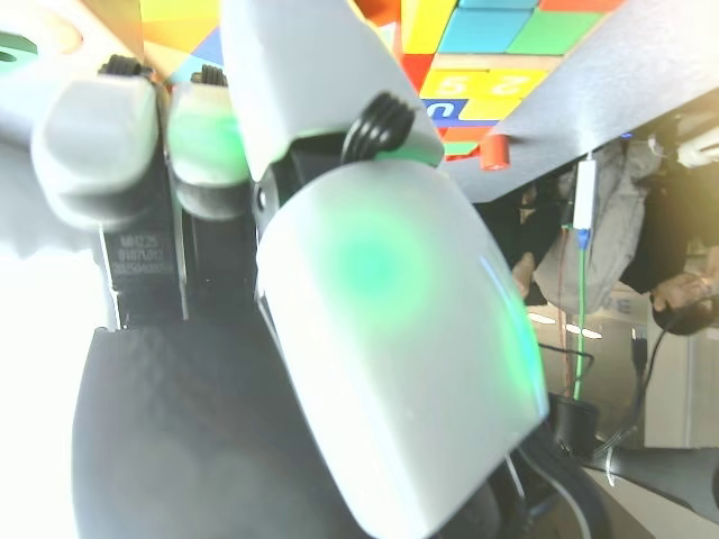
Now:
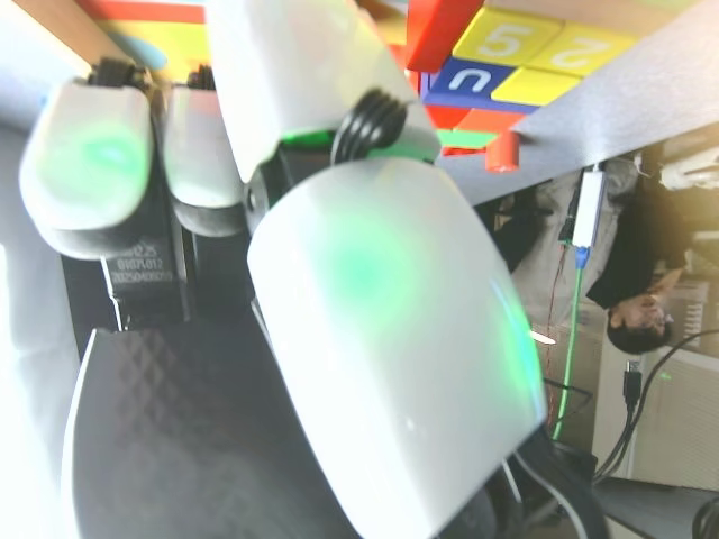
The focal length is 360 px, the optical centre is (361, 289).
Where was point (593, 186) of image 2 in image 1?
[589, 174]
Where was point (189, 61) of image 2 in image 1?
hidden
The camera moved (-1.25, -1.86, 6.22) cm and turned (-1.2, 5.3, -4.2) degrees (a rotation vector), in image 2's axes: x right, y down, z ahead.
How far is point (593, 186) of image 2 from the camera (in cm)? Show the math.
In image 1: (589, 174)
Lens distortion: small
Without the rotation = (589, 174) rotated by (1.2, -5.3, 4.2) degrees = (554, 187)
Disparity in x = 554 - 593 = -39 px
Pixels from centre = 554 - 361 = 193 px
Depth = (focal length * move right - pixels from centre * move ahead) / disparity = (360 * (-1.25) - 193 * 6.22) / (-39) = (-450 - 1200.46) / (-39) = -1650.46 / (-39) = 42.3 cm
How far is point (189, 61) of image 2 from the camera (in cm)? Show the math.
In image 1: hidden, so can't triangulate
Depth by eye: about 19.7 cm
